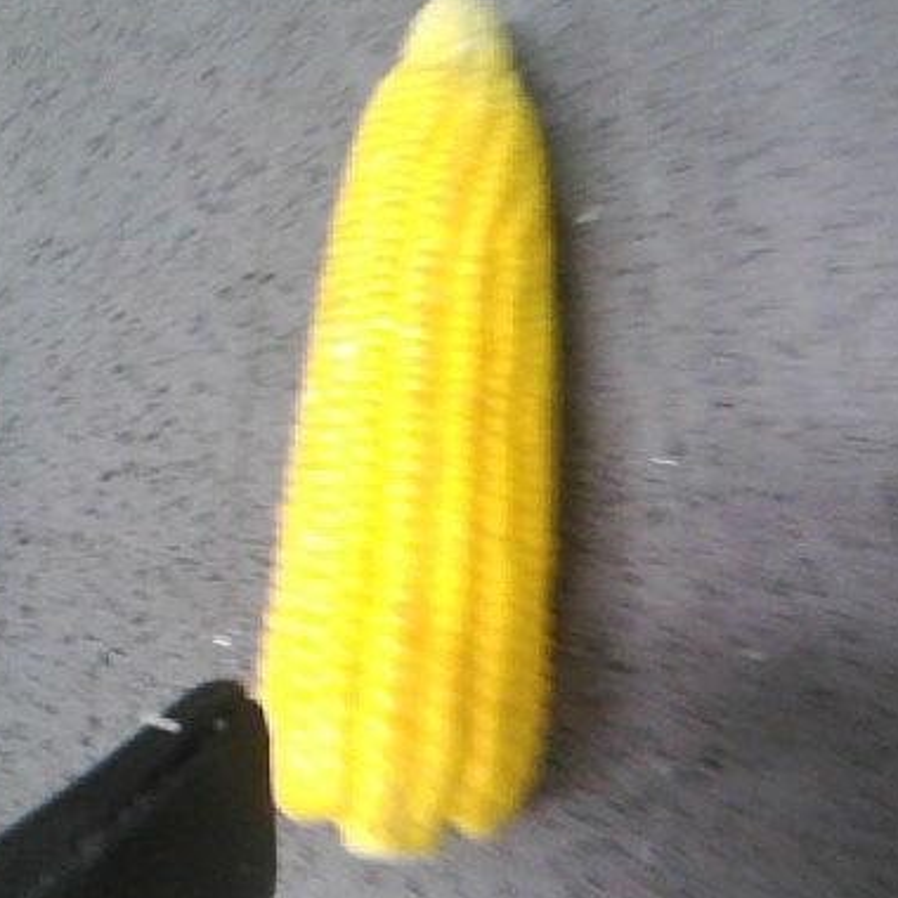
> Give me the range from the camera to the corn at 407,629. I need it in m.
About 0.198 m
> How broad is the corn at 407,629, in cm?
About 4.9 cm
